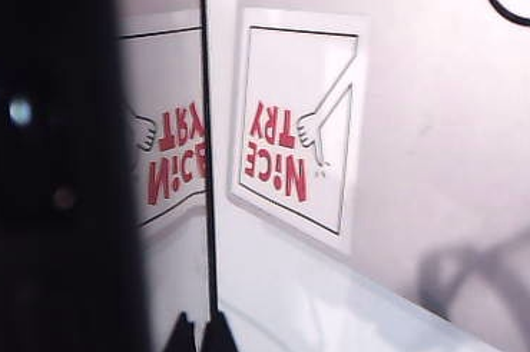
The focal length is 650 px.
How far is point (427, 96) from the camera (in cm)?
21.1
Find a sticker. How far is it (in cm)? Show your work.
Location: (301, 59)
Edge pixels: (290, 224), (307, 12)
Apparent size = sqrt((307 - 290)^2 + (224 - 12)^2) = 213 px
Real size ≈ 9.0 cm
Depth = focal length * real size / apparent size = 650 * 9.0 / 213 = 27.5 cm
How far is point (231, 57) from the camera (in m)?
0.35
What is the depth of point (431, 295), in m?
0.21
